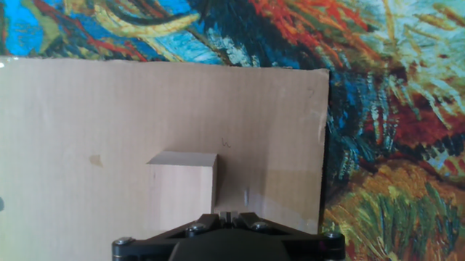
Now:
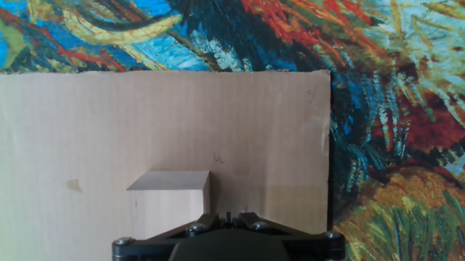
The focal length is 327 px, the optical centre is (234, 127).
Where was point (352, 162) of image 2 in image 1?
[344, 153]
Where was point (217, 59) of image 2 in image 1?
[229, 54]
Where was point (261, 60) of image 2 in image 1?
[268, 57]
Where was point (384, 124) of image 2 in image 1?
[375, 120]
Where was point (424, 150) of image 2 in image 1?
[410, 145]
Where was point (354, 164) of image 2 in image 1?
[347, 155]
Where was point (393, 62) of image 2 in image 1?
[385, 65]
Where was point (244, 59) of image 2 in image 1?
[253, 56]
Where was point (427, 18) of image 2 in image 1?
[418, 27]
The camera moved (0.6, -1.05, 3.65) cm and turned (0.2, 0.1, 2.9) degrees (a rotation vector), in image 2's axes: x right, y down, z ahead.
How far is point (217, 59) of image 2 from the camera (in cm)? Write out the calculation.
In image 1: (229, 54)
Lens distortion: small
Corrected for the turn = (229, 54) rotated by (-0.2, -0.1, -2.9) degrees = (225, 56)
Disparity in x = 225 - 217 = 8 px, too small to triangulate
Depth by eye: about 29.5 cm
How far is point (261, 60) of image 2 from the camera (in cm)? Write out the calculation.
In image 1: (268, 57)
Lens distortion: small
Corrected for the turn = (268, 57) rotated by (-0.2, -0.1, -2.9) degrees = (264, 57)
Disparity in x = 264 - 261 = 3 px, too small to triangulate
Depth by eye: about 29.5 cm
